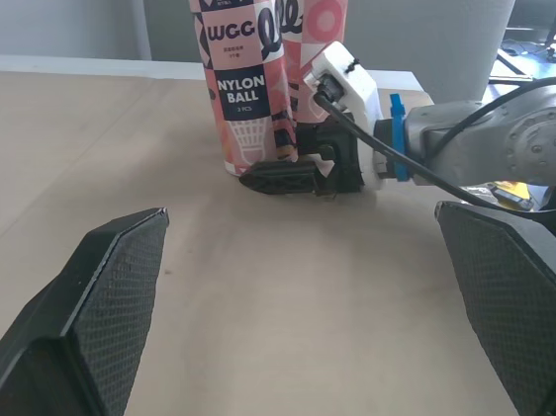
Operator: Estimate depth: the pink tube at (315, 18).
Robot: 39.0 cm.
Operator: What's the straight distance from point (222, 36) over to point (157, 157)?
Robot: 16.0 cm.
